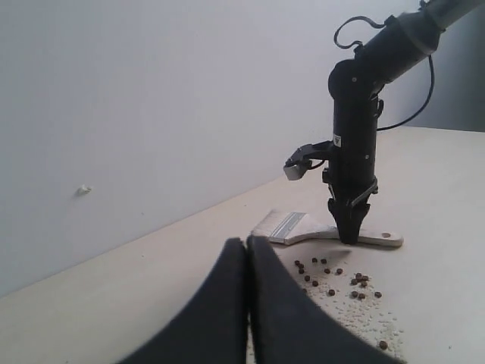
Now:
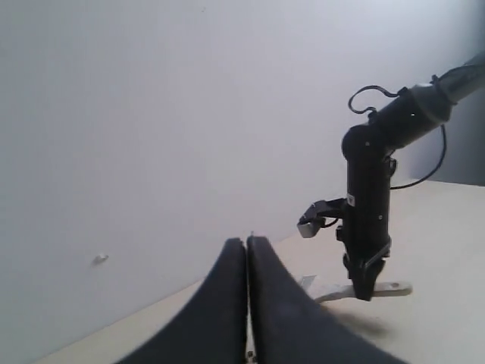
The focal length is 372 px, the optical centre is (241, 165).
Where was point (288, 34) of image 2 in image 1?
out of view
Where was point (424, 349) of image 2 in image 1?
[404, 273]
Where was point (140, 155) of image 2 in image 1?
[121, 85]
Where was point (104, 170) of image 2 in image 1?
[83, 98]
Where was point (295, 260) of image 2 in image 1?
[281, 200]
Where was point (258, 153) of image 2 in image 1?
[246, 91]
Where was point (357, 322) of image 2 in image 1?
[339, 251]
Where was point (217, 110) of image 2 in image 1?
[203, 41]
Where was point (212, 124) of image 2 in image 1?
[198, 57]
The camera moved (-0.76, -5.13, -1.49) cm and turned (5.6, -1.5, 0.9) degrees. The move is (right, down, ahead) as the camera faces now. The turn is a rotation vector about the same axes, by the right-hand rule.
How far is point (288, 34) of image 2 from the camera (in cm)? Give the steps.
Same point in image 1: out of view, so can't triangulate
Depth by eye ~ 79.2 cm
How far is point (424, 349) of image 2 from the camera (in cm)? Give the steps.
Same point in image 1: (404, 273)
Lens distortion: small
Without the rotation = (404, 273) rotated by (-5.6, 1.5, -0.9) degrees = (424, 313)
Disparity in y = 313 - 349 = -36 px
Pixels from centre = 313 - 165 = 148 px
Depth = (focal length * move down - pixels from centre * move ahead) / disparity = (372 * (-5.13) - 148 * (-1.49)) / (-36) = (-1908.36 - (-220.52)) / (-36) = -1687.84 / (-36) = 46.9 cm
